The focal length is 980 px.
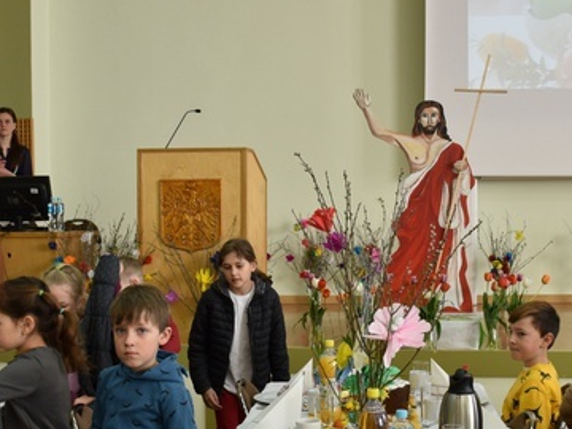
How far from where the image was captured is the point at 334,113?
370 inches

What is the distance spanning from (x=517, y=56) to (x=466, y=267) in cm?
210

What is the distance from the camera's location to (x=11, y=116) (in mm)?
9015

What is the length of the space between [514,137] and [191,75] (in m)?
3.12

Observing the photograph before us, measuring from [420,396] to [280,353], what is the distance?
61.5 inches

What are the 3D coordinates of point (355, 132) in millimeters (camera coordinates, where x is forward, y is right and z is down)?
(9391, 663, -779)

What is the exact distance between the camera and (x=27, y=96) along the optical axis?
366 inches

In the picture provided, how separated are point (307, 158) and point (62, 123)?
242 cm

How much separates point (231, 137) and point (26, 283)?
20.8 feet

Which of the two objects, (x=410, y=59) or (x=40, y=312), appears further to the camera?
(x=410, y=59)

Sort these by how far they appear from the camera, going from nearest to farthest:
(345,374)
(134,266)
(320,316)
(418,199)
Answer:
(345,374) < (134,266) < (320,316) < (418,199)

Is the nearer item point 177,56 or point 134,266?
point 134,266

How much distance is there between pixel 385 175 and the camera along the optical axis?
940 centimetres

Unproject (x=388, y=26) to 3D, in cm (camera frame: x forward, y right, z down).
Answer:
(936, 97, -178)

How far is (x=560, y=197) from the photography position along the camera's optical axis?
30.2 feet

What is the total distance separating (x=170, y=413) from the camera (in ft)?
9.61

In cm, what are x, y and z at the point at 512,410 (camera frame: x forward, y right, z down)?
(362, 85, 74)

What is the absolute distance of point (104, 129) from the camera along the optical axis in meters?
9.63

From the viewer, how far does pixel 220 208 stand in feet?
21.5

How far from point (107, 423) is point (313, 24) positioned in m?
6.92

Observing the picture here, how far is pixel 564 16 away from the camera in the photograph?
30.1 feet

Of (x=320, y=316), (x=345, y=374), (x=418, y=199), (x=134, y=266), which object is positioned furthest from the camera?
(x=418, y=199)

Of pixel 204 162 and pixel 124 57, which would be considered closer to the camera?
pixel 204 162
